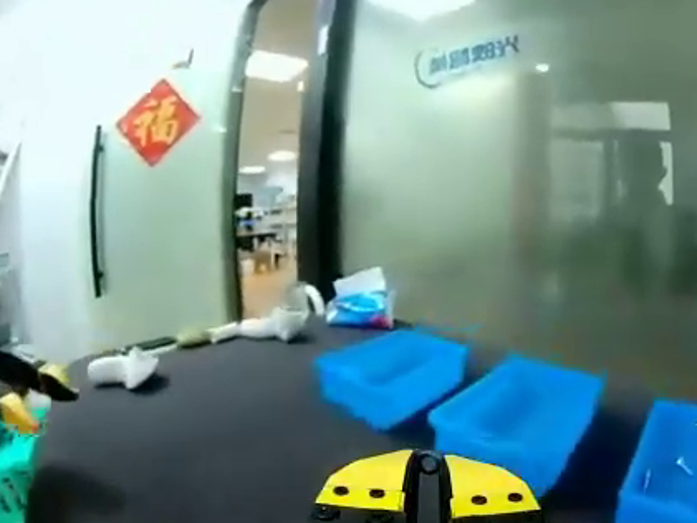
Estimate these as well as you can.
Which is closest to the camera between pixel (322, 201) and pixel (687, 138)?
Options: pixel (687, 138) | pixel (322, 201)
pixel (687, 138)
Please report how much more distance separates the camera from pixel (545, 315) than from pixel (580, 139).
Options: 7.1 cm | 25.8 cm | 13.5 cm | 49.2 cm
7.1 cm
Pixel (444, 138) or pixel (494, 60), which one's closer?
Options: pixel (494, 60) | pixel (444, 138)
pixel (494, 60)
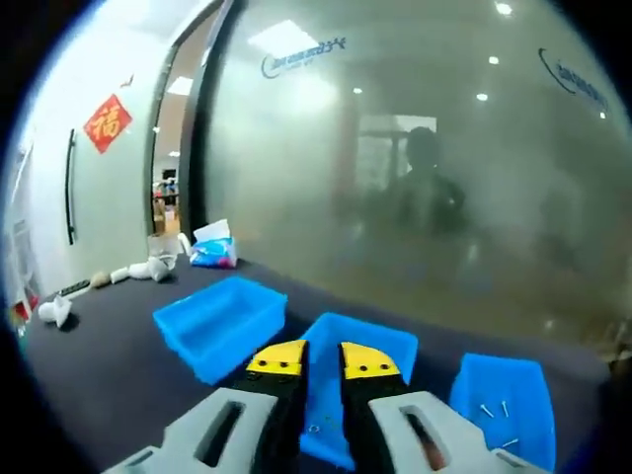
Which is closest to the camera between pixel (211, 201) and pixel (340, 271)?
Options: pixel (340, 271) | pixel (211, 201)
pixel (340, 271)
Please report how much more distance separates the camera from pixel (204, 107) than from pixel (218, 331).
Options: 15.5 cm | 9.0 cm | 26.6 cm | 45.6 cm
26.6 cm
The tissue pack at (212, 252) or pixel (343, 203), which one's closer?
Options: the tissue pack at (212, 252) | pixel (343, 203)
pixel (343, 203)
